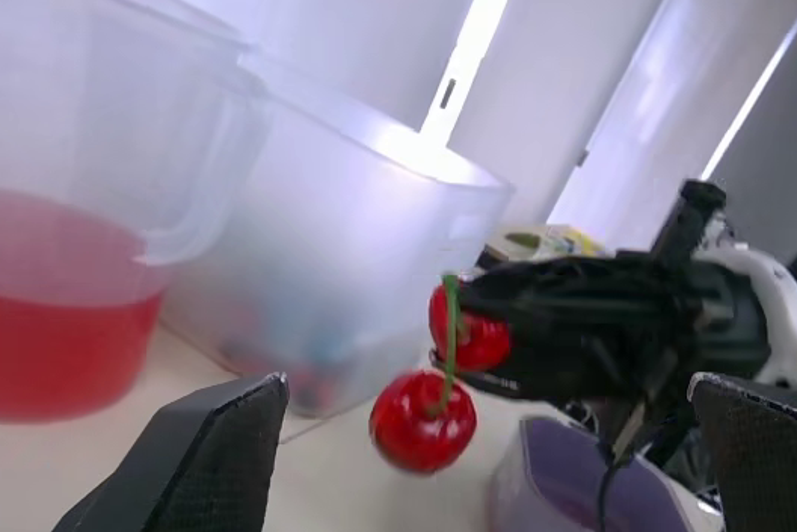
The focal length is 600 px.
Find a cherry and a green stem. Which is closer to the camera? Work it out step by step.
Cherry: pixel (421, 431), depth ≈ 14.4 cm
Green stem: pixel (452, 283), depth ≈ 17.1 cm
Depths: 14.4 < 17.1
Closer: cherry
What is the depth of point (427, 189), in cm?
42.7
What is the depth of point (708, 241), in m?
0.196
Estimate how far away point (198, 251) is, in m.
0.360
